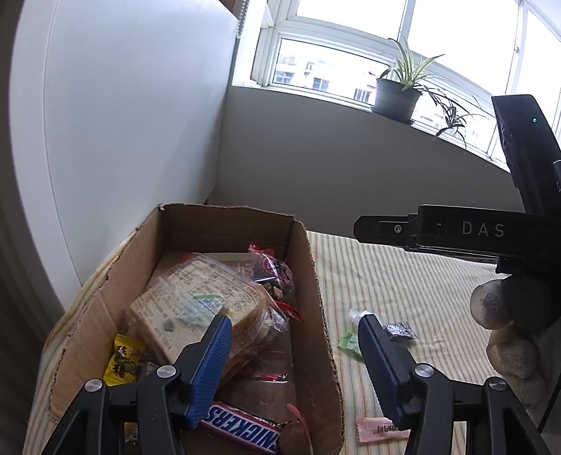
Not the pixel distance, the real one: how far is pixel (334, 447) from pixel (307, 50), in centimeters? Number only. 156.9
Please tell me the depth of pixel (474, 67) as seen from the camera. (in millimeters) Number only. 1116
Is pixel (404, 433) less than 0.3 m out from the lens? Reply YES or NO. YES.
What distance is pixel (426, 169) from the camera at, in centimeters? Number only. 74.3
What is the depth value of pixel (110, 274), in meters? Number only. 0.177
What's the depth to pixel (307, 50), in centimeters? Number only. 121.5
